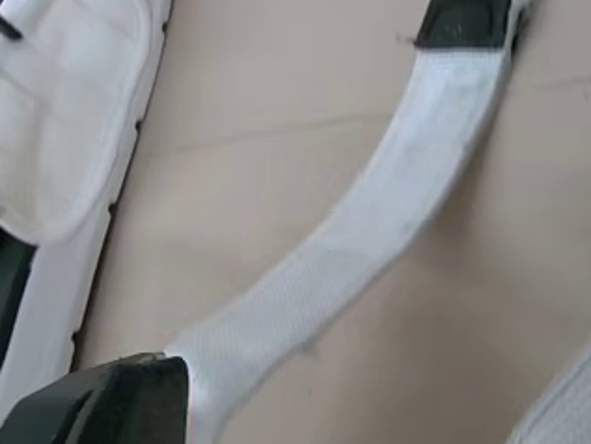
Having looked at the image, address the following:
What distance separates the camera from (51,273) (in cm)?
27.7

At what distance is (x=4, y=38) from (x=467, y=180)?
0.198m

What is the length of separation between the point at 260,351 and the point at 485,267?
4.4 cm

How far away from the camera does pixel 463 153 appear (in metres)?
0.142

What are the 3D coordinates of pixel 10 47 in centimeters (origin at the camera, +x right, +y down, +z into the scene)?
(-10.0, -6.1, 27.6)

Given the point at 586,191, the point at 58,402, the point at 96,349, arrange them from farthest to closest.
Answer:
the point at 96,349 → the point at 586,191 → the point at 58,402

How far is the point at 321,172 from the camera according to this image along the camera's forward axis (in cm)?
18.3

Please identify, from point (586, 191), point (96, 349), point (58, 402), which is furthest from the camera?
point (96, 349)

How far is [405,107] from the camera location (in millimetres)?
157

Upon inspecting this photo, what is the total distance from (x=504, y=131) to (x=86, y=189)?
18.7 cm

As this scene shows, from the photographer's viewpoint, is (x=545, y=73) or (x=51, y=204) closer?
(x=545, y=73)

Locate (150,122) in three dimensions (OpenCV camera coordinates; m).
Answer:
(-0.055, -0.038, 0.295)

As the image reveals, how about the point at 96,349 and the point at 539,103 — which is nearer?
the point at 539,103

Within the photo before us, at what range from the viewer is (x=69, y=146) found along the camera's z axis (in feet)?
0.929

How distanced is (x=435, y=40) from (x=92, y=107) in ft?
0.551

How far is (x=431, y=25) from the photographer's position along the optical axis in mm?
159

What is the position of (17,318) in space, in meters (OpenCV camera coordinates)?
(-0.101, 0.035, 0.274)

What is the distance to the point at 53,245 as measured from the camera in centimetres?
27.9

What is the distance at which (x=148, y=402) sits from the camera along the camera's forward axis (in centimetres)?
8.3

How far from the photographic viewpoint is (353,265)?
0.452ft

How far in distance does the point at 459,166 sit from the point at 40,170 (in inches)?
7.24

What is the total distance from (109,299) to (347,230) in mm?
161

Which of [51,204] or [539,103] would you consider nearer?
[539,103]
